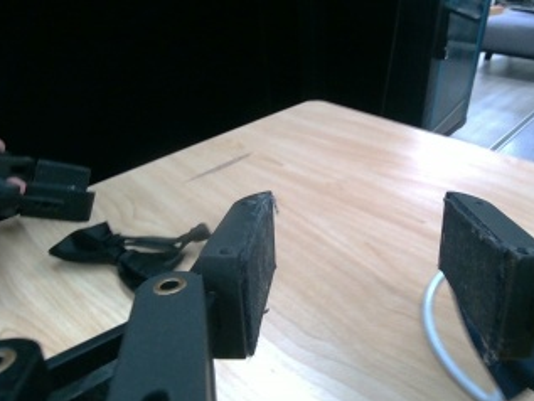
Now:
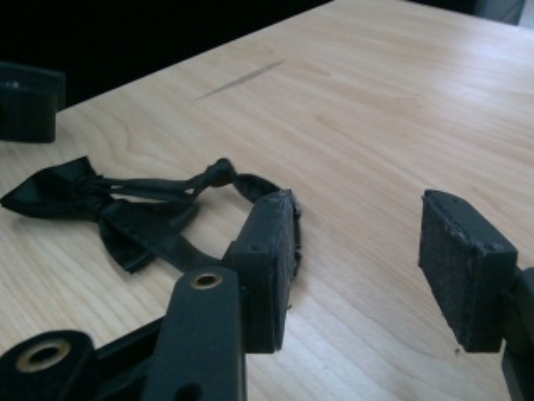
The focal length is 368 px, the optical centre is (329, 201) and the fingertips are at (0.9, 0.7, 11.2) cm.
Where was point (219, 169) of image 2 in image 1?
[199, 230]
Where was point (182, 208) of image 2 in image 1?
[173, 255]
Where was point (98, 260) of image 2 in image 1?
[114, 289]
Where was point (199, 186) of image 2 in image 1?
[185, 241]
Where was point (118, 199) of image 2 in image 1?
[130, 249]
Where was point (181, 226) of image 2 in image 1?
[172, 266]
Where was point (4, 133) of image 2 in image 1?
[58, 216]
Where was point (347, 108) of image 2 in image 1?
[292, 189]
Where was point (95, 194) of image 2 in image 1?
[116, 245]
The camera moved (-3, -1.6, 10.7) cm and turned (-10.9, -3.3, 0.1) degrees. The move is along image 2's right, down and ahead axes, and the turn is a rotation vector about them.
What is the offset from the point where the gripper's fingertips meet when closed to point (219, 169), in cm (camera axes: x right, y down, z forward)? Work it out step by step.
In image 1: (199, 230)
Lens distortion: small
Corrected for the turn = (199, 230) rotated by (10.9, 3.3, -0.1) degrees = (222, 160)
Parallax in y = 160 - 169 = -9 px, too small to triangulate
Depth by eye ≈ 18.8 cm
Right of the camera = (x - centre x) × depth / focal length = (219 - 329) × 18.8 / 368 = -5.6 cm
Down from the camera = (y - centre y) × depth / focal length = (169 - 201) × 18.8 / 368 = -1.6 cm
From the fingertips = (right, down, depth) - fingertips = (-5.6, -1.6, 18.8) - (0.9, 0.7, 11.2) = (-6.5, -2.3, 7.6) cm
Between the fingers? no
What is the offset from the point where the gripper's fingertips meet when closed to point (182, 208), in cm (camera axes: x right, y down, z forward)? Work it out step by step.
In image 1: (173, 255)
Lens distortion: small, but the parallax is too slight for a reliable depth
Depth by eye ≈ 18.7 cm
Right of the camera = (x - centre x) × depth / focal length = (182 - 329) × 18.7 / 368 = -7.5 cm
Down from the camera = (y - centre y) × depth / focal length = (208 - 201) × 18.7 / 368 = 0.4 cm
From the fingertips = (right, down, depth) - fingertips = (-7.5, 0.4, 18.7) - (0.9, 0.7, 11.2) = (-8.4, -0.3, 7.5) cm
Between the fingers? no
